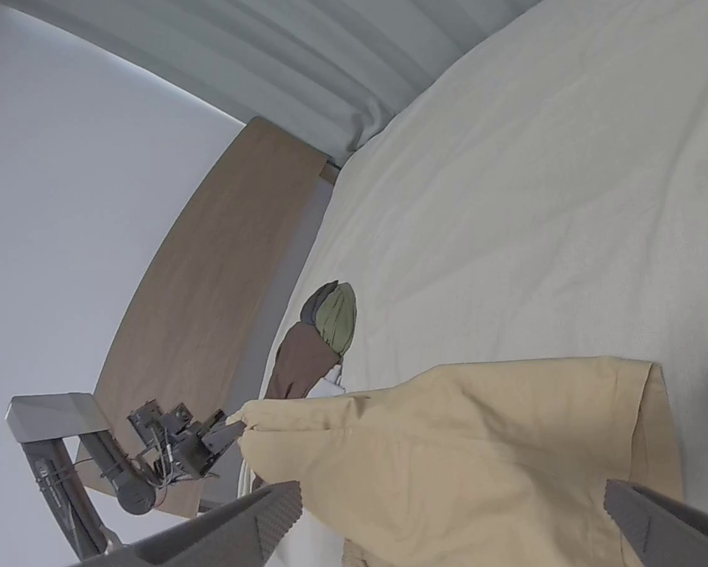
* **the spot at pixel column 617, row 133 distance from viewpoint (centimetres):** 27.4
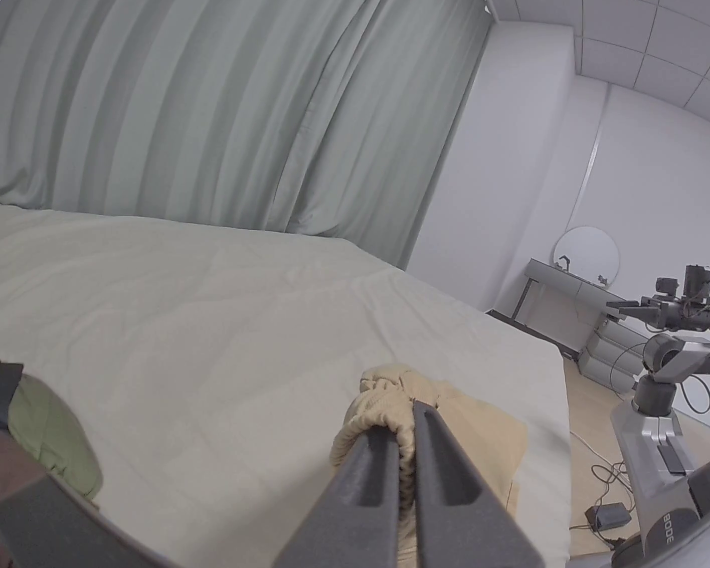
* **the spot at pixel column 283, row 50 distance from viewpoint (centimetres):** 90.8
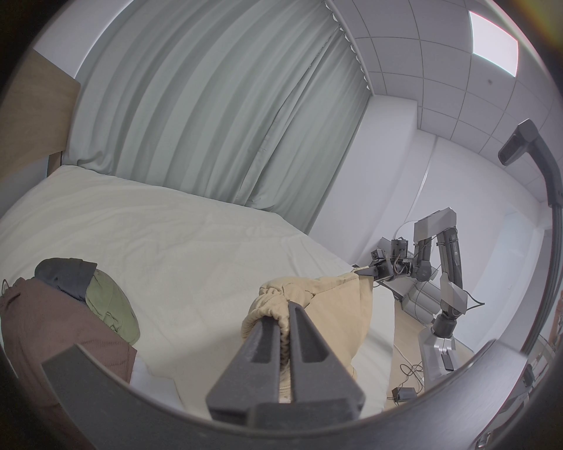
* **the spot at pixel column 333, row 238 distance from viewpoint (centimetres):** 221.9
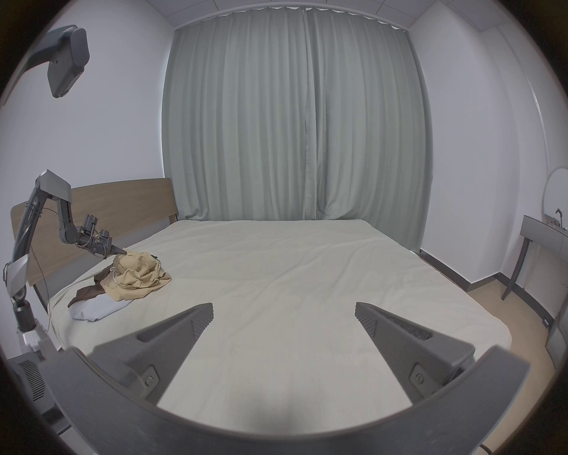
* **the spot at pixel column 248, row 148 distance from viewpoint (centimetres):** 129.1
